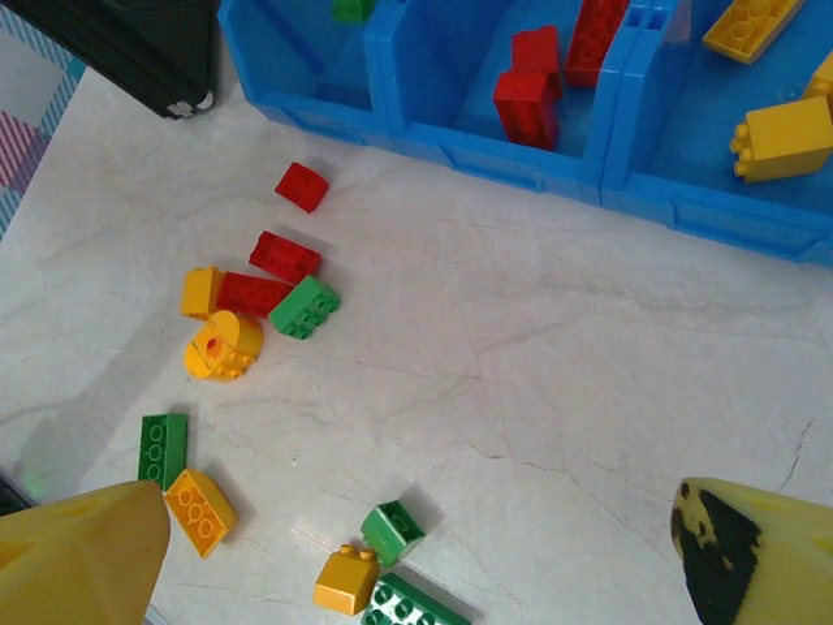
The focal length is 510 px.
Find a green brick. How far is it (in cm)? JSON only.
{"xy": [305, 309], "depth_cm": 39.2}
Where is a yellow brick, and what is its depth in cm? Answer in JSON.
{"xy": [782, 142], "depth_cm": 28.8}
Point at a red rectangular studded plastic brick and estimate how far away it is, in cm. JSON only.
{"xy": [281, 257], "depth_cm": 42.4}
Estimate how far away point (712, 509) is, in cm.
8.1
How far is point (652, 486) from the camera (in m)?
0.304
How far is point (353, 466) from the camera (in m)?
0.379
